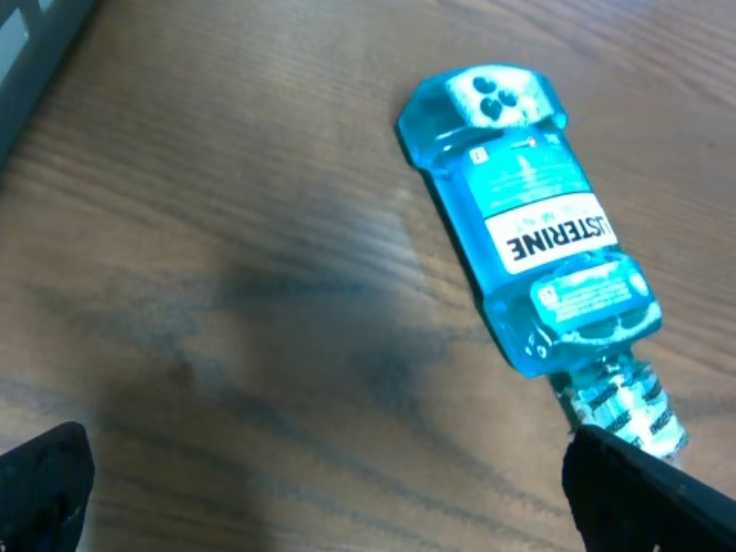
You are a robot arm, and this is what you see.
### In terms of distance to the camera, which is greater: pixel (x=664, y=344) or the mouthwash bottle at pixel (x=528, y=230)?
Pixel (x=664, y=344).

### Does pixel (x=594, y=83) lie farther from the camera than pixel (x=451, y=468)?
Yes.

### the camera and pixel (x=687, y=373) more than 400 mm apart?
No.

### Tell me: pixel (x=302, y=105) or pixel (x=586, y=39), which is nearer the camera?
Pixel (x=302, y=105).

### Need depth of pixel (x=476, y=91) from the camera. No need to be exact.
217 mm.

### Calculate the distance from pixel (x=664, y=344) to the mouthwash bottle at pixel (x=528, y=230). No need to be exact.
101 mm.

### distance pixel (x=594, y=83) and pixel (x=451, y=468)
No need to be exact.
234 mm.

